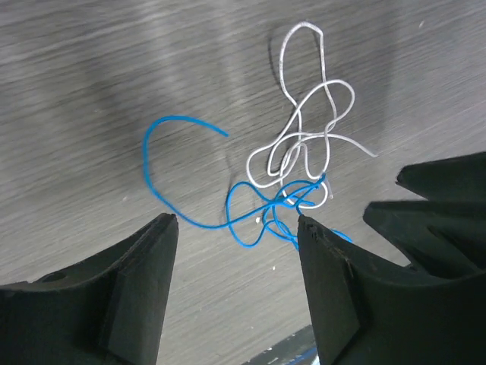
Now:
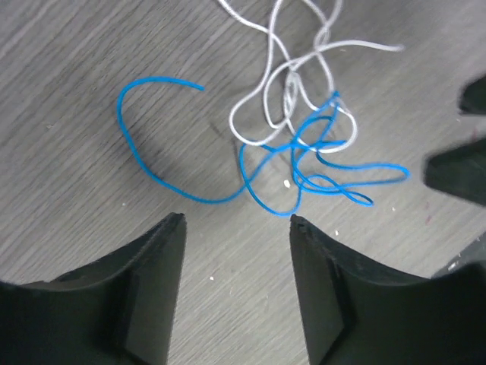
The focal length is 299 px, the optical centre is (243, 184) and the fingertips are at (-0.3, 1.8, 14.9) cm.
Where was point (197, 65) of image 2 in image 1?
[238, 109]
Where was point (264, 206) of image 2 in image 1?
[233, 233]
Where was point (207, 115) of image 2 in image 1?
[226, 149]
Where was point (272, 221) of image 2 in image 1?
[233, 246]
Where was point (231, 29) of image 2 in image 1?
[274, 92]
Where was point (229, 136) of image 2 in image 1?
[235, 170]
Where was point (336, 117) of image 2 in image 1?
[316, 185]
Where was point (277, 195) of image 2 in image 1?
[247, 227]
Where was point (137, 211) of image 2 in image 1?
[132, 209]
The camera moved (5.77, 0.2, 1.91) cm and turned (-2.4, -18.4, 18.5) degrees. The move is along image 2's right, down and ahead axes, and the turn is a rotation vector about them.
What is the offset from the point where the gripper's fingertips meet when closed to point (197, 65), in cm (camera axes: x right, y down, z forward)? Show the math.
Match in image 1: (238, 109)
Lens distortion: small
Corrected for the turn = (238, 109) rotated by (2.4, 18.4, -18.5) degrees = (308, 83)
Shift in x = 308 − 197 = 111 px
Pixels from centre = 308 − 243 = 65 px
Depth = (focal length × move right − pixels from centre × move ahead) ÷ shift = (299 × 5.77 − 65 × 1.91) ÷ 111 = (1725.23 − 124.15) ÷ 111 = 1601.08 ÷ 111 = 14.4 cm
Right of the camera = (x − centre x) × depth ÷ focal length = (197 − 243) × 14.4 ÷ 299 = -2.2 cm
Down from the camera = (y − centre y) × depth ÷ focal length = (65 − 184) × 14.4 ÷ 299 = -5.7 cm
Offset = (right, down, depth) − fingertips = (-2.2, -5.7, 14.4) − (-0.3, 1.8, 14.9) = (-1.9, -7.5, -0.5) cm
Would the fingertips close on that exact spot? no
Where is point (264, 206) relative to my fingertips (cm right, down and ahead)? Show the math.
Match in image 1: (233, 233)
Lens distortion: small
Corrected for the turn = (233, 233) rotated by (2.4, 18.4, -18.5) degrees = (345, 207)
Shift in x = 345 − 264 = 81 px
Pixels from centre = 345 − 243 = 102 px
Depth = (focal length × move right − pixels from centre × move ahead) ÷ shift = (299 × 5.77 − 102 × 1.91) ÷ 81 = (1725.23 − 194.82) ÷ 81 = 1530.41 ÷ 81 = 18.9 cm
Right of the camera = (x − centre x) × depth ÷ focal length = (264 − 243) × 18.9 ÷ 299 = 1.3 cm
Down from the camera = (y − centre y) × depth ÷ focal length = (206 − 184) × 18.9 ÷ 299 = 1.4 cm
Offset = (right, down, depth) − fingertips = (1.3, 1.4, 18.9) − (-0.3, 1.8, 14.9) = (1.6, -0.4, 4.0) cm
Would the fingertips close on that exact spot? no
